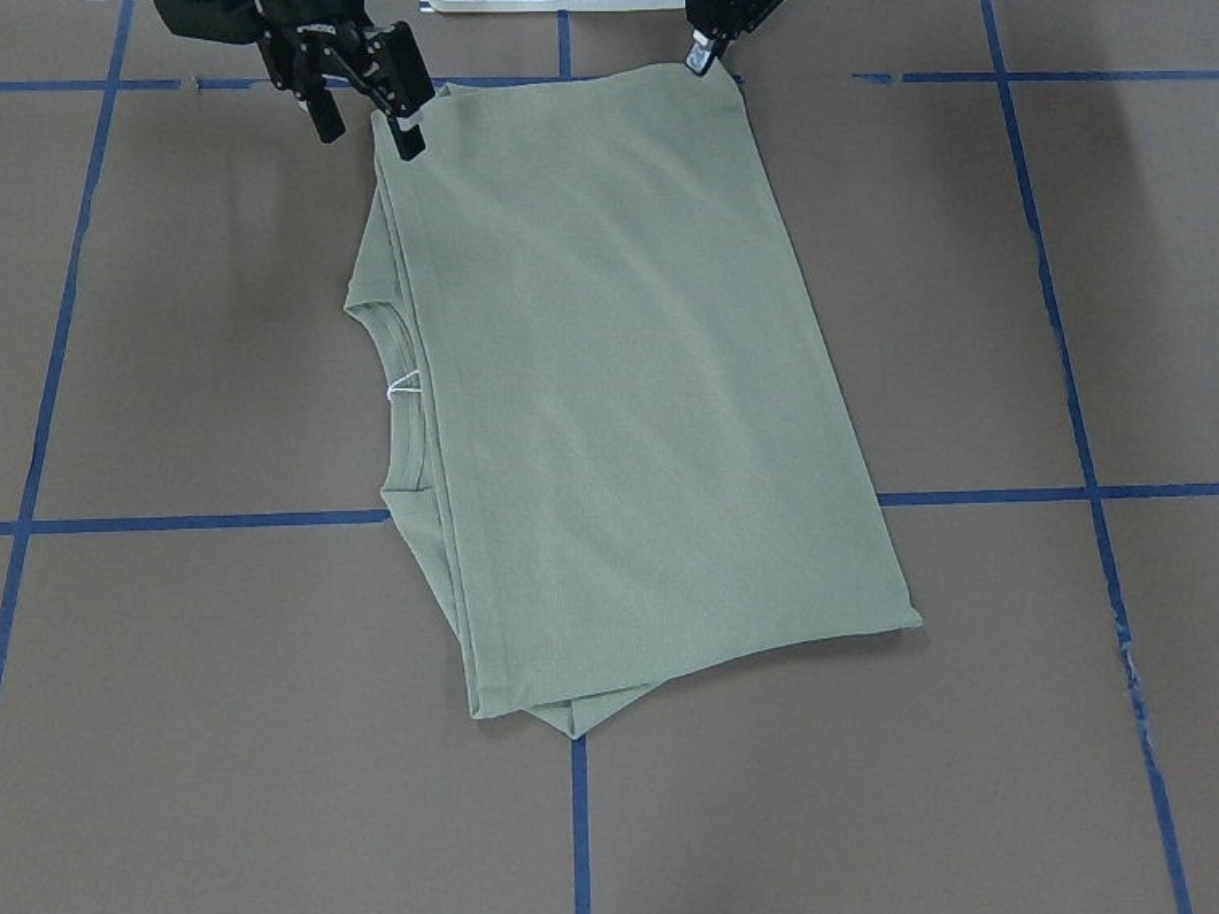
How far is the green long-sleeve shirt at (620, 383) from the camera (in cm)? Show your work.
Edges: (421, 448), (819, 318)
Real size: about 33.1 cm
Size in pixels = sqrt((819 - 421)^2 + (448 - 318)^2) = 419 px
Focal length: about 1110 px
Depth = focal length * real size / size in pixels = 1110 * 33.1 / 419 = 87.7 cm
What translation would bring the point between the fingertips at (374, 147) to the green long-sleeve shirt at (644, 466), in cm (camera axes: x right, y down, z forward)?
20.9, 24.6, -1.9
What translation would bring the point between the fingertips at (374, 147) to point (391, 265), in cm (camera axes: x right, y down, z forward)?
0.4, 8.8, 3.8
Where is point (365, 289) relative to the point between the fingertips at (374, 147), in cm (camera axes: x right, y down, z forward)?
-1.5, 10.8, 2.9
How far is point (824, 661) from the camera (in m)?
0.79
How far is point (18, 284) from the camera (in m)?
0.89
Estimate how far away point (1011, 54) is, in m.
1.03
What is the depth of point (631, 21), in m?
1.03
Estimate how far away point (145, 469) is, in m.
0.84
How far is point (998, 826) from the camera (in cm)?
75.3
